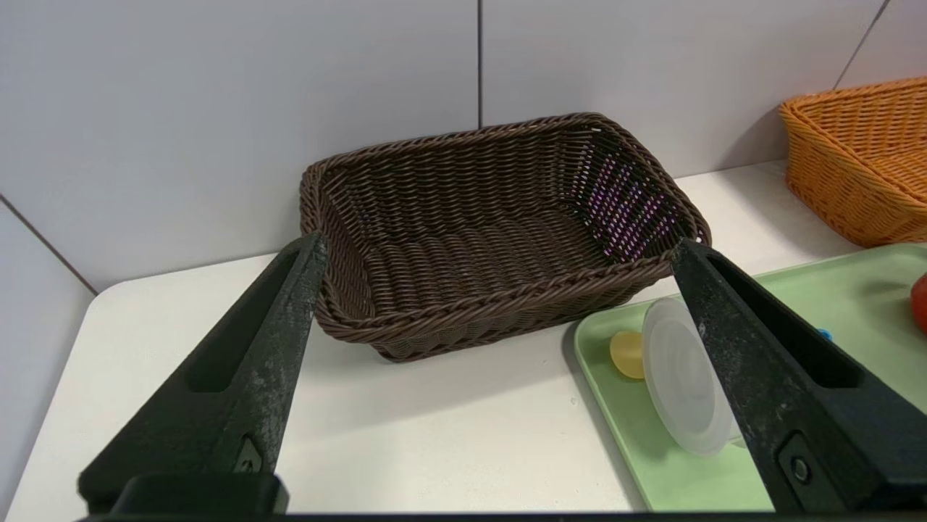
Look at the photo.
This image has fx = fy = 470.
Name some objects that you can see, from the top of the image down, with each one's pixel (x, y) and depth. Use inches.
1. orange wicker basket: [856, 174], 16.5 in
2. dark brown wicker basket: [438, 244], 18.6 in
3. red round object: [918, 294], 15.2 in
4. green tray: [862, 298], 16.4 in
5. yellow round object: [626, 347], 14.6 in
6. translucent white plastic lid: [687, 395], 12.3 in

